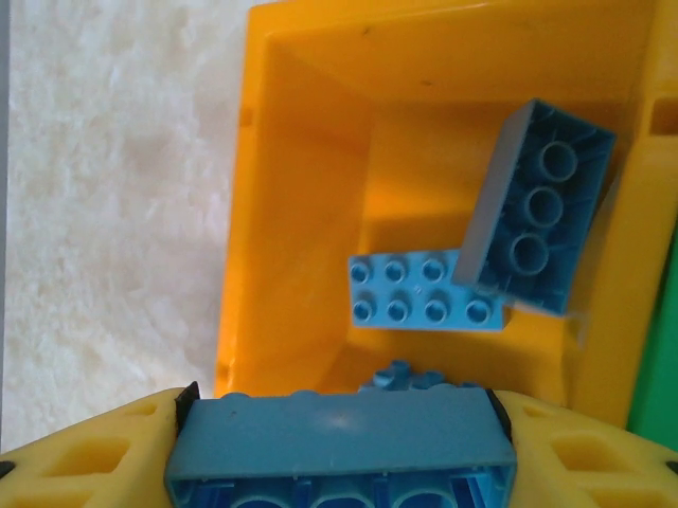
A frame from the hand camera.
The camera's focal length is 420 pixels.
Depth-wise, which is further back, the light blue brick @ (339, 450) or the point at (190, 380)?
The point at (190, 380) lies farther out.
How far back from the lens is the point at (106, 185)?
Its depth is about 0.317 metres.
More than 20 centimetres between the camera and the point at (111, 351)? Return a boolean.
True
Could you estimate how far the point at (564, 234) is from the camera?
Approximately 0.135 metres.
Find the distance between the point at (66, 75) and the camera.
0.338 metres.
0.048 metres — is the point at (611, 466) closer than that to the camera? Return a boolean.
False
